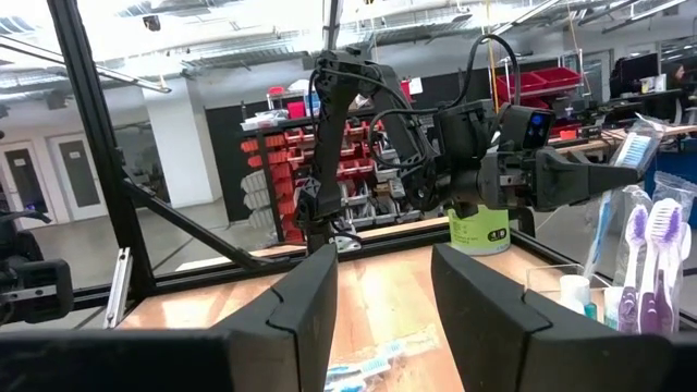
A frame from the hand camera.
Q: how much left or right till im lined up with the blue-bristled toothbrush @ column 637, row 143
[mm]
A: Right 244 millimetres.
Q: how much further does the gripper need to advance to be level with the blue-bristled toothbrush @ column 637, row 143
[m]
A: Approximately 0.212 metres.
